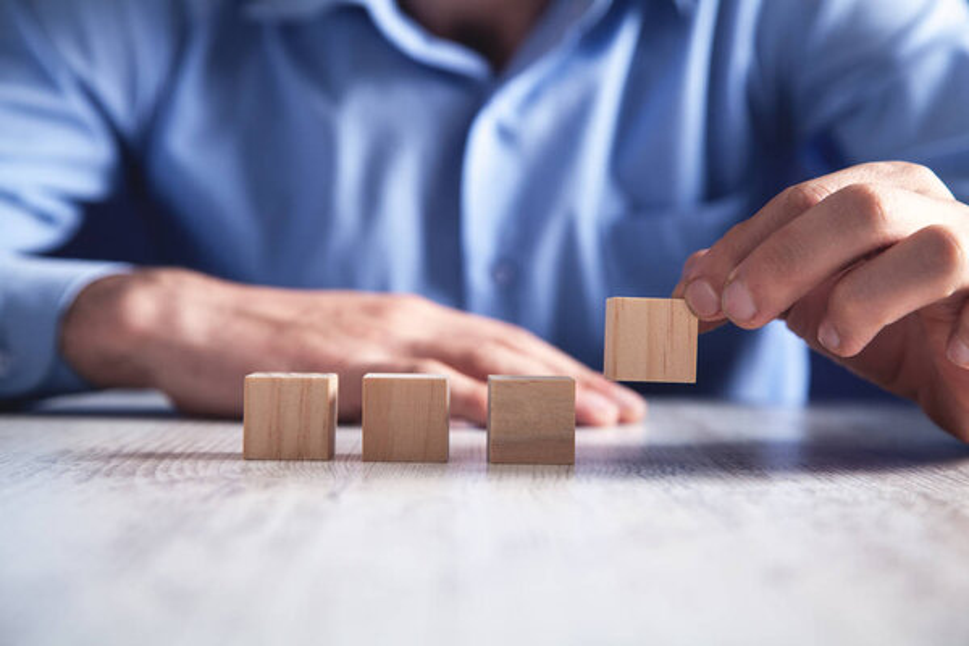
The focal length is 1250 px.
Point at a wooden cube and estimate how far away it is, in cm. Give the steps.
Pixel: (289, 417)
Endpoints: (243, 432), (335, 402)
Span in pixels = sqrt((335 - 243)^2 + (432 - 402)^2) = 97 px
True span ≈ 2.7 cm
Distance = focal length * true span / span in pixels = 1250 * 2.7 / 97 = 34.8 cm
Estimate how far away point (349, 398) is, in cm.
41.0
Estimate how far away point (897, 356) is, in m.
0.393
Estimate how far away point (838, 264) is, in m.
0.339
